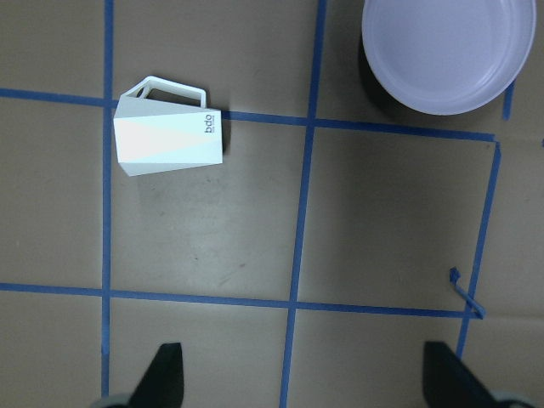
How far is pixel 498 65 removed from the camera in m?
0.47

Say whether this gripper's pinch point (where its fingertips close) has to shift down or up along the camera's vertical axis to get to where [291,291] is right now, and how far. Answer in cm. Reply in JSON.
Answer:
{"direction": "down", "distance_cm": 5.7}

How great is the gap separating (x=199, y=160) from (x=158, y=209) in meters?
0.10

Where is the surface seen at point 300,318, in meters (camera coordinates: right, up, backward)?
(0.033, -0.154, -0.526)

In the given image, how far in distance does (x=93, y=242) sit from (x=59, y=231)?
43 millimetres

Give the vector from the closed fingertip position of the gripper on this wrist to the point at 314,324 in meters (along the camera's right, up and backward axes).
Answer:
(0.041, -0.104, -0.369)

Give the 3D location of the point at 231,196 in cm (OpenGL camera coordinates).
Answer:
(-5.5, 0.8, -48.9)

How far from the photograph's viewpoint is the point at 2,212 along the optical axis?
18.70 inches

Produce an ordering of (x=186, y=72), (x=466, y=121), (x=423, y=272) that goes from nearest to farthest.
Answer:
1. (x=186, y=72)
2. (x=466, y=121)
3. (x=423, y=272)

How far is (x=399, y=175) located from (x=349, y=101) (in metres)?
0.11

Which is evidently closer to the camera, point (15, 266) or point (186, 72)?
point (186, 72)

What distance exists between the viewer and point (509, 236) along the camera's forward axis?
521mm

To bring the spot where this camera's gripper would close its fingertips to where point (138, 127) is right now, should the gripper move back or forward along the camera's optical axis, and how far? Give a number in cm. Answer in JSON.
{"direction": "forward", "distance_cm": 23.3}

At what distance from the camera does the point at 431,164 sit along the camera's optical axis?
1.626 ft

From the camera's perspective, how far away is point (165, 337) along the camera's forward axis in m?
0.52

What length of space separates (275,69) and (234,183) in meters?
0.14

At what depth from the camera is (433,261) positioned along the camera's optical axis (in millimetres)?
522

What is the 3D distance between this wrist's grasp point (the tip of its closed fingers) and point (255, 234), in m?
0.34

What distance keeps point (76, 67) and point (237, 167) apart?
0.706 feet

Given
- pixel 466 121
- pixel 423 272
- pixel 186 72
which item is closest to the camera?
pixel 186 72

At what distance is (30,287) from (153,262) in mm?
159

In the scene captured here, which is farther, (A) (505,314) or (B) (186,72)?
(A) (505,314)

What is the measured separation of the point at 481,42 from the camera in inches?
18.26

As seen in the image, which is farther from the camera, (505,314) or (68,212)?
(505,314)

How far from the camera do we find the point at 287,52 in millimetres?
459

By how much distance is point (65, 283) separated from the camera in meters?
0.50

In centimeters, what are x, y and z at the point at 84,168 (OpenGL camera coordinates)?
(-22.9, 4.2, -47.1)
